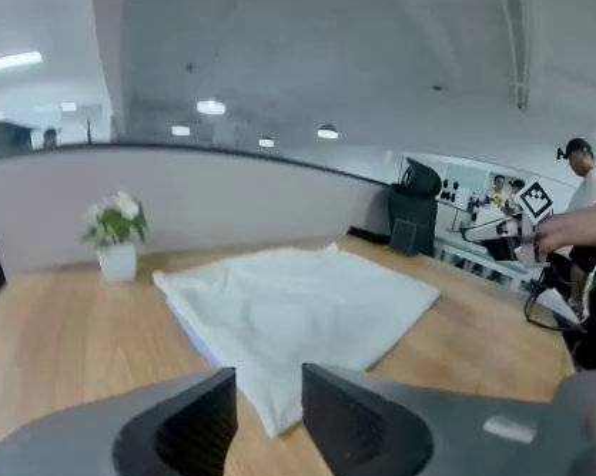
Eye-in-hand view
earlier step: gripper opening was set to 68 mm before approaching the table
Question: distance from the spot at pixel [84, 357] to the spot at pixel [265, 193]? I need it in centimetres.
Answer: 56.6 cm

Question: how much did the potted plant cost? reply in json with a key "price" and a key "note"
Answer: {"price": null, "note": "can't tell the price from the photo"}

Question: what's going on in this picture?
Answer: a gripper's dark jaws are over a wooden table with a white cloth spread on it and a small potted plant nearby, with people in the background of an indoor room.

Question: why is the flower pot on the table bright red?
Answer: it's not red, it's white

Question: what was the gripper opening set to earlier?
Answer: the gripper opening was set to 68 mm.

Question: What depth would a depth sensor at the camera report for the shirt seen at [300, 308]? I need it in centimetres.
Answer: 33.0 cm

